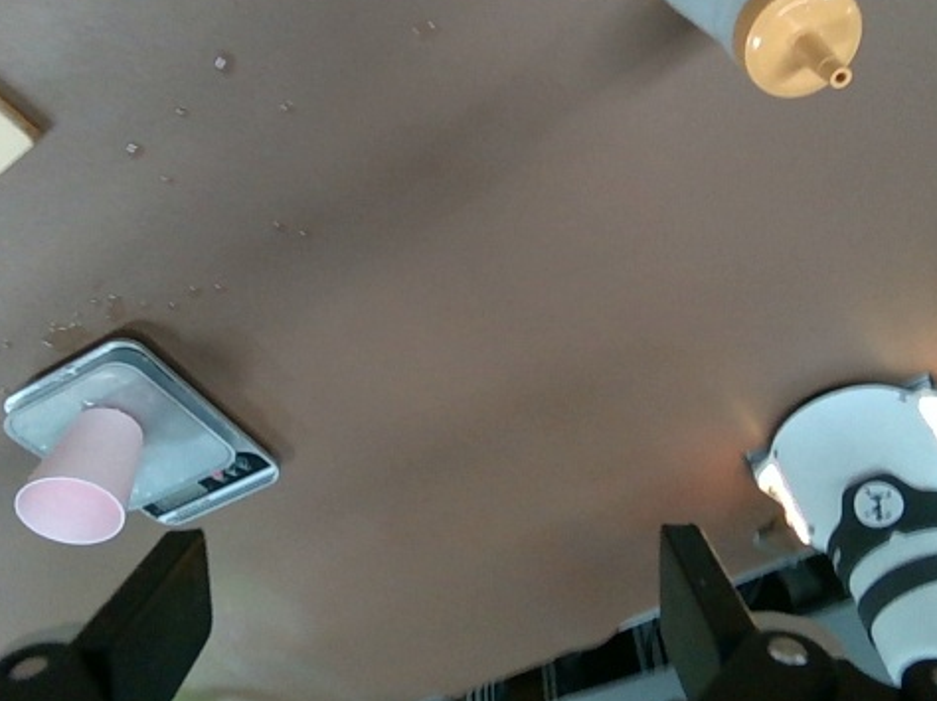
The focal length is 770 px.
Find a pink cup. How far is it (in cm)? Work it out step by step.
Location: (72, 502)
Edges: (52, 452), (126, 506)
Apparent span = √((126 − 52)² + (506 − 452)²) = 92 px
Actual span ≈ 7.0 cm
Depth = focal length × actual span ÷ apparent span = 770 × 7.0 ÷ 92 = 58.6 cm
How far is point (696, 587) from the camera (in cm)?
12.3
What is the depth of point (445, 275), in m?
0.606
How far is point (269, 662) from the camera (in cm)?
94.1
